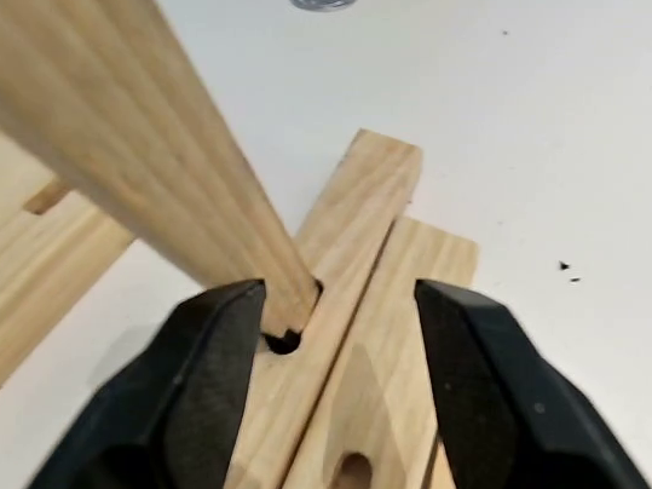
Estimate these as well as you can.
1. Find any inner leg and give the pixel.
(348, 206)
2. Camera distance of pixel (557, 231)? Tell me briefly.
I'd estimate 16.9 cm.
